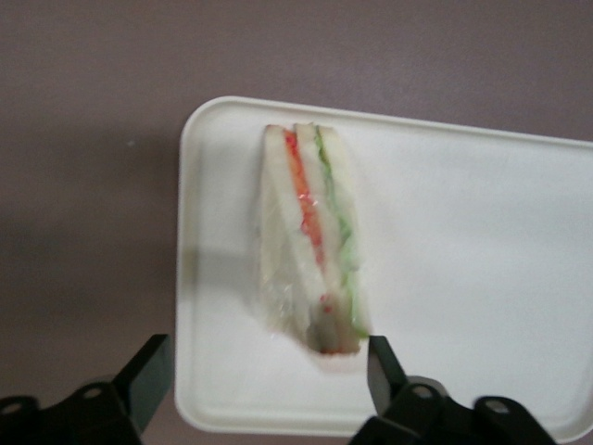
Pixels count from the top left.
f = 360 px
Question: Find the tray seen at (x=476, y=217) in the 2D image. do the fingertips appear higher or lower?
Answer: Lower.

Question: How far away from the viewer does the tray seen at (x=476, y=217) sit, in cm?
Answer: Roughly 27.9 cm.

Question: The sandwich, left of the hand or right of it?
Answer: Right.

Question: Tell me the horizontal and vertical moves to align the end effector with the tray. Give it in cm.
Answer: Right: 15.2 cm, then up: 4.0 cm.

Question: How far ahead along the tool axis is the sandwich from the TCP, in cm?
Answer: Roughly 3.3 cm.

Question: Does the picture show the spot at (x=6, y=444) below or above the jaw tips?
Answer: Below.

